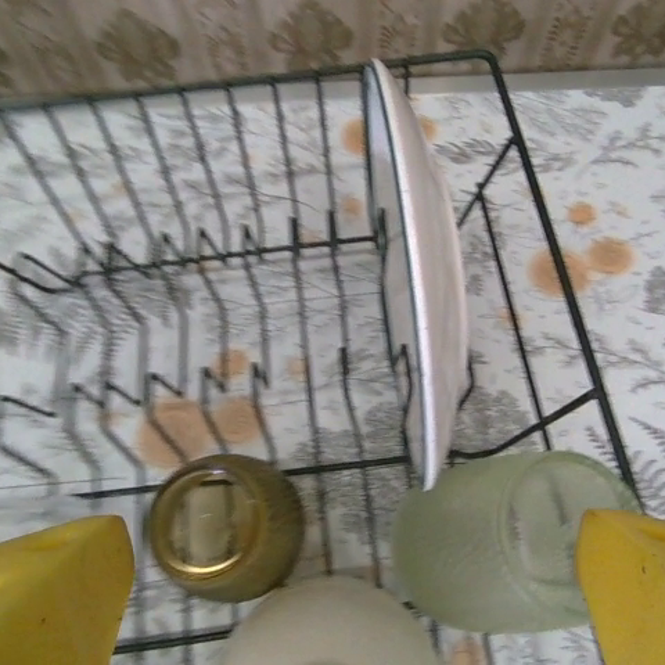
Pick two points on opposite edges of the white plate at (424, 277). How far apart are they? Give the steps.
Actual span ≈ 14.3 cm
Opposite edges: (394, 79), (447, 454)
Span in the image = √((447 − 394)² + (454 − 79)²) = 379 px
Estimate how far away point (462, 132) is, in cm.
43.2
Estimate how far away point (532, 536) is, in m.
0.186
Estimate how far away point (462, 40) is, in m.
0.449
